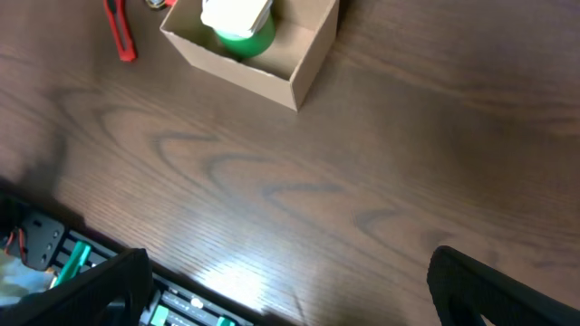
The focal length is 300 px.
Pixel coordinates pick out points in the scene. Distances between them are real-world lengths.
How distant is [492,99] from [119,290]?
48.7 centimetres

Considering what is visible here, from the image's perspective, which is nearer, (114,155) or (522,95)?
(522,95)

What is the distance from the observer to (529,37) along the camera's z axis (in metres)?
0.420

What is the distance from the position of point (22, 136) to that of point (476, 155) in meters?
0.705

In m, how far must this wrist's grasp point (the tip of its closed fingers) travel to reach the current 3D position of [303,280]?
0.326

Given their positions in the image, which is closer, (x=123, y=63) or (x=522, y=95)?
(x=522, y=95)

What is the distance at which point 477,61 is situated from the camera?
422mm

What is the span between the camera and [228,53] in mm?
463

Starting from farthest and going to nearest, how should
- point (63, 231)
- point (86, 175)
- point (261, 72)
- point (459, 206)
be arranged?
point (86, 175), point (63, 231), point (459, 206), point (261, 72)

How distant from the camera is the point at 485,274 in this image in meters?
0.071

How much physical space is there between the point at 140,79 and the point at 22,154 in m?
0.232

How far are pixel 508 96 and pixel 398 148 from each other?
17.2 cm

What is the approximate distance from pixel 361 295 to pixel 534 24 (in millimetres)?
458

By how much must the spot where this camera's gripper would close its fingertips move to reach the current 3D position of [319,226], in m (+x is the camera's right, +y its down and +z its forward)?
(0.045, 0.055, 0.311)

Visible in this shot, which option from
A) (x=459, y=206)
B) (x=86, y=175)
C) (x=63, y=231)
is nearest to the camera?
(x=459, y=206)

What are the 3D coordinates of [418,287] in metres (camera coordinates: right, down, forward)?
(0.170, 0.163, 0.379)

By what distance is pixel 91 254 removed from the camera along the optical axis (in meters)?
0.412

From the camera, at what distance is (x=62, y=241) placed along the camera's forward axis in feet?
1.365

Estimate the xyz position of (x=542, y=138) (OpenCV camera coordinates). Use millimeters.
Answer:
(345, -32, 394)

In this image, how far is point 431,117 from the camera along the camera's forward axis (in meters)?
0.415

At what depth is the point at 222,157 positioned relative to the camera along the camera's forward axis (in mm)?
438

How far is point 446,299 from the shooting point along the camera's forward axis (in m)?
0.086

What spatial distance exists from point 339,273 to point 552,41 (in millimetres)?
446

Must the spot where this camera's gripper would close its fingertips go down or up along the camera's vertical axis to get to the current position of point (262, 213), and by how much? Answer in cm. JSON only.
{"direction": "down", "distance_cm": 3.8}

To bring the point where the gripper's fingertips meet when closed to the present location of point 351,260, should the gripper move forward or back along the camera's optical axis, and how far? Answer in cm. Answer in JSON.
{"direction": "forward", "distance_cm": 29.9}

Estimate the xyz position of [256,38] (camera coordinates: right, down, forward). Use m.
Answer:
(-0.044, -0.175, 0.417)
